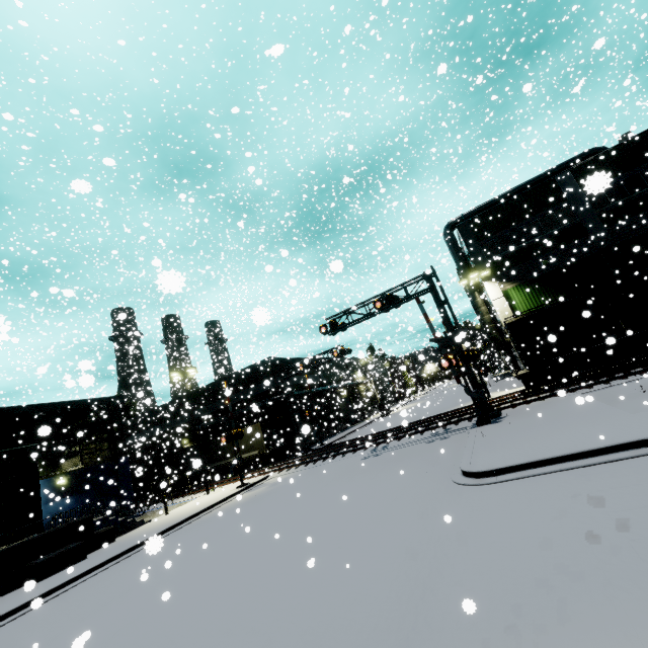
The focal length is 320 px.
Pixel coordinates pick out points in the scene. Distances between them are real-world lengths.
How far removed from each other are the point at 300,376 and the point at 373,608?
121 feet

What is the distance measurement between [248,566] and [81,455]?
26.8 meters

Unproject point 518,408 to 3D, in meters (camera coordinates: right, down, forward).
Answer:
(10.76, 4.67, 17.89)

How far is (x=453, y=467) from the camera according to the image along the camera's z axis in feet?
39.4

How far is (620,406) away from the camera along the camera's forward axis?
13539mm

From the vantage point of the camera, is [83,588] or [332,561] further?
[83,588]

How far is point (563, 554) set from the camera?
17.2 ft

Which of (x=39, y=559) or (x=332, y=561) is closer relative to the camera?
(x=332, y=561)

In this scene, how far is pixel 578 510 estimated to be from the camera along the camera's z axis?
636 cm

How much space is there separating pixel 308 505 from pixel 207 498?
1326cm

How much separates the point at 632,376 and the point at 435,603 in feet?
60.7

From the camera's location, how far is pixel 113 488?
1133 inches

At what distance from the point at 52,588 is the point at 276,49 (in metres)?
18.9

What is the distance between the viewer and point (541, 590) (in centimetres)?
462

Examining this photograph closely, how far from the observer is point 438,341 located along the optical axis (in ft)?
58.8

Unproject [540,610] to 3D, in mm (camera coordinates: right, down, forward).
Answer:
(2867, 3793, 4297)

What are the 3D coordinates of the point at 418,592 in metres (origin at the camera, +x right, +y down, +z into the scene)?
(1.60, 4.53, 5.46)

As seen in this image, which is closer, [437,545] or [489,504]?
[437,545]

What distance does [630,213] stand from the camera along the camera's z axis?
23891 millimetres

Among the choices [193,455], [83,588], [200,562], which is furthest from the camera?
[193,455]

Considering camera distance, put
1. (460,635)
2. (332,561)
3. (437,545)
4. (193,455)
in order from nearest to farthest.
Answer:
(460,635) → (437,545) → (332,561) → (193,455)

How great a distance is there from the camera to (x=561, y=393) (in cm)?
739

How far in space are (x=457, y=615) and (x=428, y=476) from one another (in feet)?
24.8
